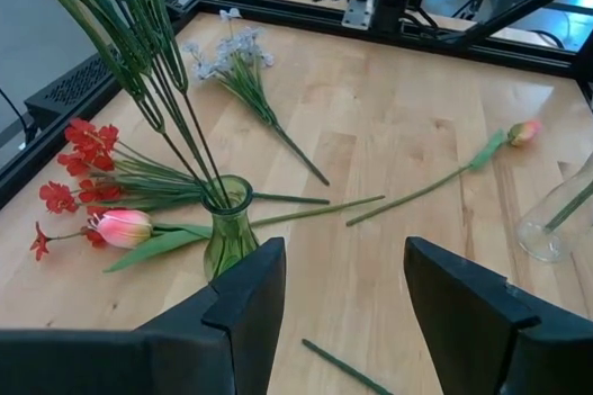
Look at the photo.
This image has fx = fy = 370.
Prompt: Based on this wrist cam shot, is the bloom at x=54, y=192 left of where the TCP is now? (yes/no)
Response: yes

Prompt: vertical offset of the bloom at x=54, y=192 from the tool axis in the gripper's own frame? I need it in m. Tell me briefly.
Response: You'd move 0.066 meters down.

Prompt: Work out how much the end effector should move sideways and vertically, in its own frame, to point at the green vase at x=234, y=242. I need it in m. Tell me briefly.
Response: Move 0.070 meters to the left and 0.075 meters down.

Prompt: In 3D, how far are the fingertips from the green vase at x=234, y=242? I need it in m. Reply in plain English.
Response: Straight-line range from the fingertips to the green vase at x=234, y=242: 0.189 meters.

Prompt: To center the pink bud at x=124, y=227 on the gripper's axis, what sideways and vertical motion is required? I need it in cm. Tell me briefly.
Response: Move 18.4 centimeters to the left and 8.7 centimeters down.

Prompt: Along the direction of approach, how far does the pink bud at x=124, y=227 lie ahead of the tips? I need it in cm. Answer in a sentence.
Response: Ignoring sideways offset, the pink bud at x=124, y=227 is ahead of the fingertips along the approach axis by 21.0 centimeters.

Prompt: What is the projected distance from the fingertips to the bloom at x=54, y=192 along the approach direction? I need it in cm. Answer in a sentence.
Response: The remaining forward travel before the fingers are even with the bloom at x=54, y=192 is 24.9 centimeters.

